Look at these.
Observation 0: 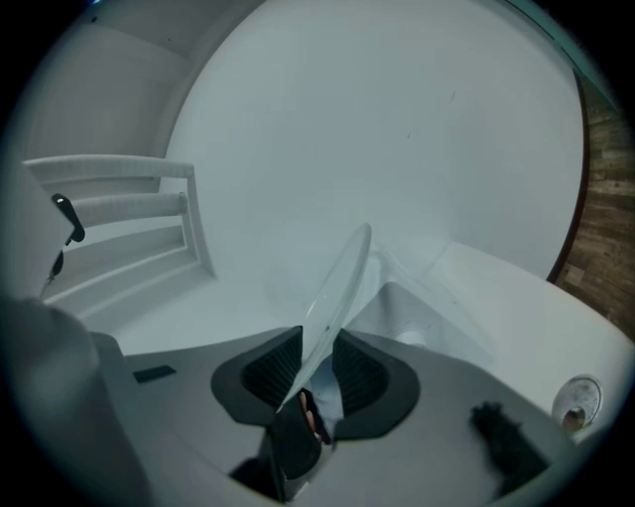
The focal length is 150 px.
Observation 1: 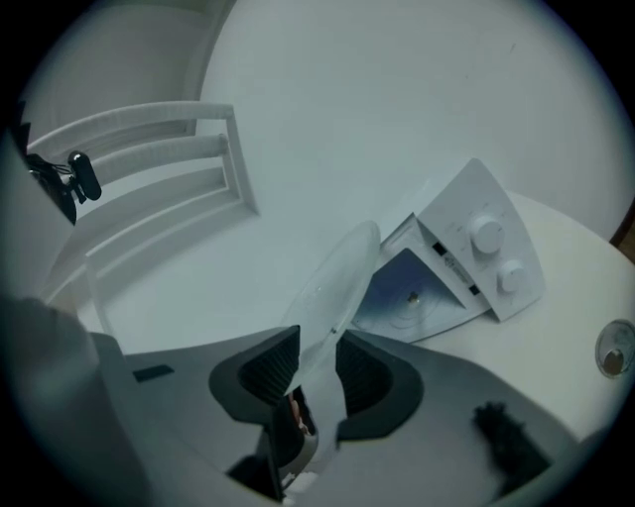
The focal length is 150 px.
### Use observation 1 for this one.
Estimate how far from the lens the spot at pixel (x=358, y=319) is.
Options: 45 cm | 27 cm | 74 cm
45 cm

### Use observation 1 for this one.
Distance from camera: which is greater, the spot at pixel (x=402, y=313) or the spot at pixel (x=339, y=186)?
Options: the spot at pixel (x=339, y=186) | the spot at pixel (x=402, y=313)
the spot at pixel (x=339, y=186)

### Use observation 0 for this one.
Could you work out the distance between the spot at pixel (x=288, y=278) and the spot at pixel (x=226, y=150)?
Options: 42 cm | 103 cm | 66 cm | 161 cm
66 cm

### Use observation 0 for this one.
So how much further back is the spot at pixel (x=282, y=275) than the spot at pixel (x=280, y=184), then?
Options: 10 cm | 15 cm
10 cm

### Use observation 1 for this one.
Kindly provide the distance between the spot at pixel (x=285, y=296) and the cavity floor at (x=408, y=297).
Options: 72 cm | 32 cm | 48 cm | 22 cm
48 cm

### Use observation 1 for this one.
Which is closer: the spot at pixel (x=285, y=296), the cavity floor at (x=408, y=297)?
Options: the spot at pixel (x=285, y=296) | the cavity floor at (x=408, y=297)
the cavity floor at (x=408, y=297)

